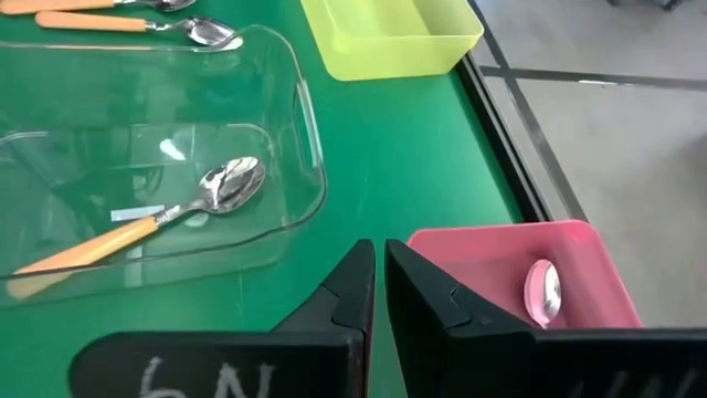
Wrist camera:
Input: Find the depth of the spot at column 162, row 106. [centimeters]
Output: 32.6 cm
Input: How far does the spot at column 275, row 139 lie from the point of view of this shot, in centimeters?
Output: 35.7 cm
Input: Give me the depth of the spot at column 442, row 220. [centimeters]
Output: 36.2 cm
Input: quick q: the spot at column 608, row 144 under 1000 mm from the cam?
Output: nope
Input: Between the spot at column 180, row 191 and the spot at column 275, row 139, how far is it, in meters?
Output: 0.101 m
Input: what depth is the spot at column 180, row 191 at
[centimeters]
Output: 30.9 cm
